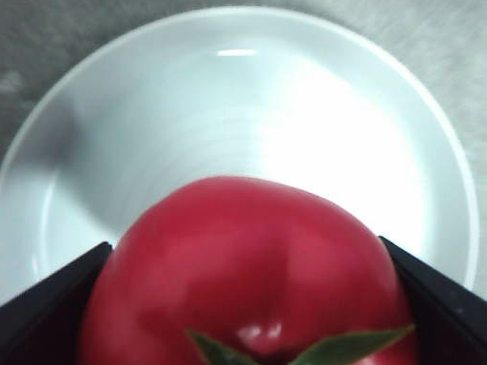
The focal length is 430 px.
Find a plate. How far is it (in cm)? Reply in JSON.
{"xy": [281, 95], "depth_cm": 17.2}
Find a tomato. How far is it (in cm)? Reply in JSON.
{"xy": [255, 263], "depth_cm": 7.7}
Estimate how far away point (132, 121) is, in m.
0.166
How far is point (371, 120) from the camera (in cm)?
17.5
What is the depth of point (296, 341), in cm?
7.2
